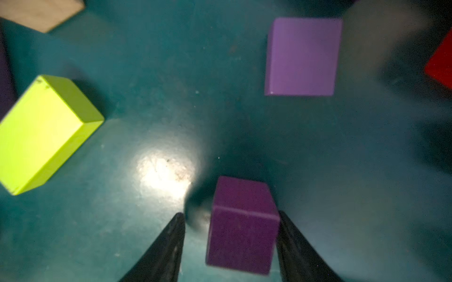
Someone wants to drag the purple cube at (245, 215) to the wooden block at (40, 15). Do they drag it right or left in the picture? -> left
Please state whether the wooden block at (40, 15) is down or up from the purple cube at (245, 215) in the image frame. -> up
